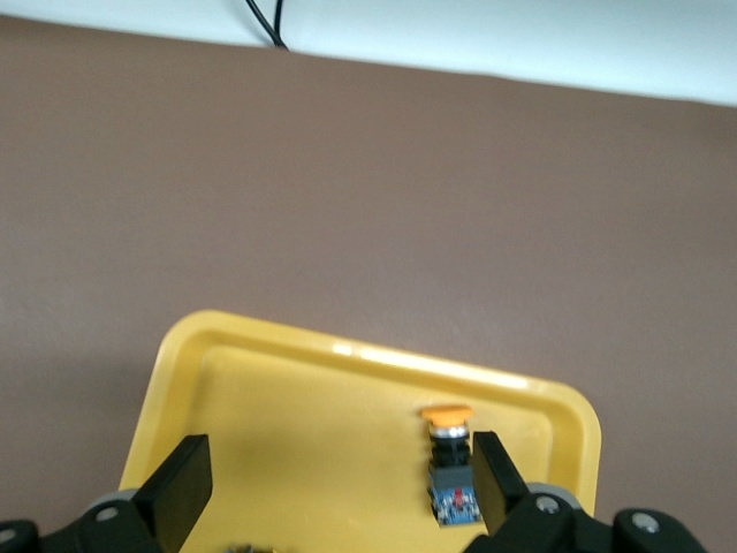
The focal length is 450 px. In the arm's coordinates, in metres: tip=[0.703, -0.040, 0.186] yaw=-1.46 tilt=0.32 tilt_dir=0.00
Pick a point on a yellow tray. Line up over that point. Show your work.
Yellow tray: at (308, 414)
Where the gripper would land: (346, 402)
Error right in the image ≈ -0.030 m
Error up in the image ≈ -0.008 m
Image right, in the arm's axes = (cos(yaw), sin(yaw)) = (cos(-1.46), sin(-1.46)) = (0.111, -0.994)
Image up, in the arm's axes = (-sin(yaw), cos(yaw)) = (0.994, 0.111)
Move = error right × image right + error up × image up = -0.030 × (0.111, -0.994) + (-0.008) × (0.994, 0.111) = (-0.011, 0.029) m
Target = tip + move = (0.703, -0.040) + (-0.011, 0.029) = (0.692, -0.011) m
Distance to move = √((-0.011)² + 0.029²) = 0.031 m
Lined up before the move (within 0.02 m)? 0.031 ≥ 0.02, so no
